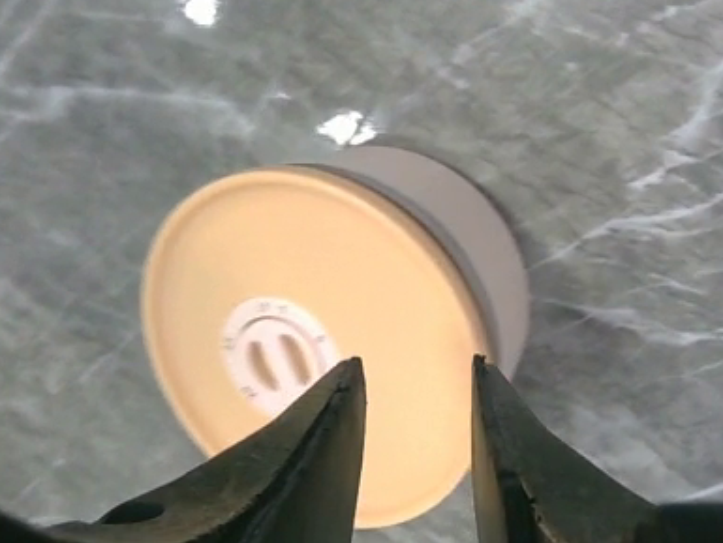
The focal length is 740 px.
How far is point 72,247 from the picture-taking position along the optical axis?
0.343 m

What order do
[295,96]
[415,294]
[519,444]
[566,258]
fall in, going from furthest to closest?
1. [295,96]
2. [566,258]
3. [415,294]
4. [519,444]

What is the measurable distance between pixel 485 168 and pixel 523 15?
0.171ft

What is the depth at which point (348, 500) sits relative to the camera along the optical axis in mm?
126

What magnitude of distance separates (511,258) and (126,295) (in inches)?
7.14

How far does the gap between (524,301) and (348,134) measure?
0.294 feet

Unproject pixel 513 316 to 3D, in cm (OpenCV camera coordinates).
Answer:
(5.0, 1.5, 23.9)

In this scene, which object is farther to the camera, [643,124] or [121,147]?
[121,147]

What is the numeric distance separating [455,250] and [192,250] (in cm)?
8.0

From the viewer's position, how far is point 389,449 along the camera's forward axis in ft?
0.725

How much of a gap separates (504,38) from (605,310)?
0.101 metres

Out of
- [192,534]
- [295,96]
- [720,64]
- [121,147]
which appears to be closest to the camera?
[192,534]

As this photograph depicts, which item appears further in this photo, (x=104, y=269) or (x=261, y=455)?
(x=104, y=269)

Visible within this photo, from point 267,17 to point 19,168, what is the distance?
141 mm

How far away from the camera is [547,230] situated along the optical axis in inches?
10.11

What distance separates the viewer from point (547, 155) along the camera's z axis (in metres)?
0.249

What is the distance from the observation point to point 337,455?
0.114m

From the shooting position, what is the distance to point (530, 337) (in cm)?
27.0

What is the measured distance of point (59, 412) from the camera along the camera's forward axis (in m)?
0.377

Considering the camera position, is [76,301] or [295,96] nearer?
[295,96]

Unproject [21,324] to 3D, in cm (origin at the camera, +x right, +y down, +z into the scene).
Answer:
(-16.1, 2.5, 36.9)

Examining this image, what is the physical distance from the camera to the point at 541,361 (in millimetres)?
271

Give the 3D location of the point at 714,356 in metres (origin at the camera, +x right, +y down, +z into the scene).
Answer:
(0.123, 0.029, 0.245)
